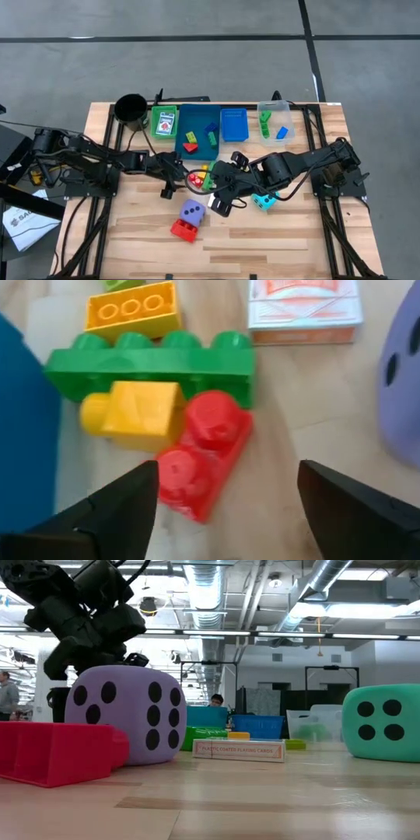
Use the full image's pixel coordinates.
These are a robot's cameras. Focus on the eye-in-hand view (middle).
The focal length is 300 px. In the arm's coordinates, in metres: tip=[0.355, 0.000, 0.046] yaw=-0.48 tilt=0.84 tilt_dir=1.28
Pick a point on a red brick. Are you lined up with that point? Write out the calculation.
Red brick: pixel (200, 442)
Going straight down, the gripper lands at: (248, 504)
Offset right in the picture ≈ -0.018 m
Offset up in the picture ≈ 0.023 m
Picture right, in the arm's axes = (cos(yaw), sin(yaw)) = (cos(-0.48), sin(-0.48)) = (0.887, -0.462)
Picture up, in the arm's axes = (-sin(yaw), cos(yaw)) = (0.462, 0.887)
Move = offset right × picture right + offset up × picture up = -0.018 × (0.887, -0.462) + 0.023 × (0.462, 0.887) = (-0.005, 0.029) m
New position = tip + move = (0.355, 0.000) + (-0.005, 0.029) = (0.350, 0.029) m
Length of the move = √((-0.005)² + 0.029²) = 0.029 m
Lined up (within 0.02 m)? 0.029 ≥ 0.02, so no
